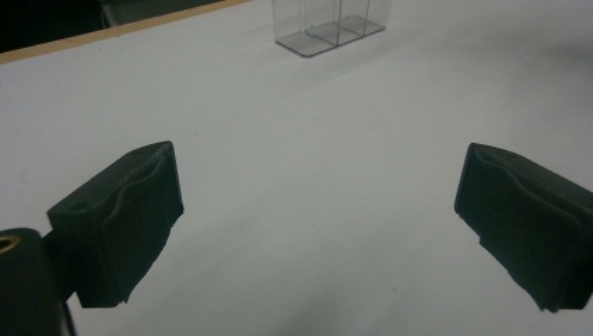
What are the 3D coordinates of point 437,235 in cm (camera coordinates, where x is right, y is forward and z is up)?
(7.4, 16.0, -3.6)

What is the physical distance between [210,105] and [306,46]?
0.130 meters

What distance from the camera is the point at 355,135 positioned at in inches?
8.78

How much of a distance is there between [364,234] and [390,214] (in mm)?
21

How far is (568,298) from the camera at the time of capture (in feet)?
0.208

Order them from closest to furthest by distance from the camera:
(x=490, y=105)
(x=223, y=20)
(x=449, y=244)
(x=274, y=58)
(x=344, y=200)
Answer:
(x=449, y=244) → (x=344, y=200) → (x=490, y=105) → (x=274, y=58) → (x=223, y=20)

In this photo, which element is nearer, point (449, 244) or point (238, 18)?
point (449, 244)

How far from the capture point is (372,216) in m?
0.170

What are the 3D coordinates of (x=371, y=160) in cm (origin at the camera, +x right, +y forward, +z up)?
(5.0, 20.3, 0.5)

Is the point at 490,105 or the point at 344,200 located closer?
the point at 344,200

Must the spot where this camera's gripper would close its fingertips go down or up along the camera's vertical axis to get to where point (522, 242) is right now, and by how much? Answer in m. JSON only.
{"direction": "down", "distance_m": 0.022}

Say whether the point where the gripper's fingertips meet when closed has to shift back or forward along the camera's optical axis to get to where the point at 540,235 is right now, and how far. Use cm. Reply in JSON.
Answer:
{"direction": "back", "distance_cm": 4.1}

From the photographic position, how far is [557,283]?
0.209 ft

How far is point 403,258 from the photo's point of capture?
0.495 ft

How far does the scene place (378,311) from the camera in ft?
0.434

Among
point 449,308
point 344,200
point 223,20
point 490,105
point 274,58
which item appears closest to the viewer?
point 449,308

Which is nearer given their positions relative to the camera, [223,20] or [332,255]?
[332,255]

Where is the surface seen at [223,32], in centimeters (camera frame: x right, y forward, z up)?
(-9.0, 37.1, 16.6)

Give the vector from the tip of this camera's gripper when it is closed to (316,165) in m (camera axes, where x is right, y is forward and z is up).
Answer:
(0.008, 0.092, -0.003)

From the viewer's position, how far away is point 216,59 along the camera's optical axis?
1.041ft

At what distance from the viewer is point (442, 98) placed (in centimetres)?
25.7

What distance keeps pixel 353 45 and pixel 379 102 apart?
11.7 cm

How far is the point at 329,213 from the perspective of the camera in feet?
0.563

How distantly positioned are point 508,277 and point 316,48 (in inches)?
10.31

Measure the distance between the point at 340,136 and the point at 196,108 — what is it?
121mm

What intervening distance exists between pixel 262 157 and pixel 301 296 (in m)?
0.098

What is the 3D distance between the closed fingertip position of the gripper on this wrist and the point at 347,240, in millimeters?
70
